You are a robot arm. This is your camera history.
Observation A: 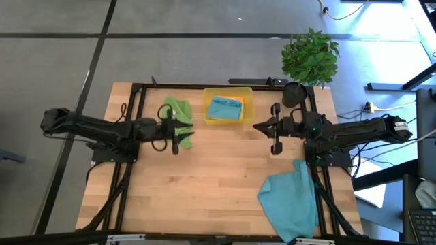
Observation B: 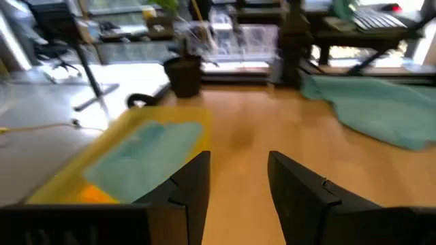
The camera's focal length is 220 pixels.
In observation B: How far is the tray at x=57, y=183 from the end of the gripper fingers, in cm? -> 32.7 centimetres
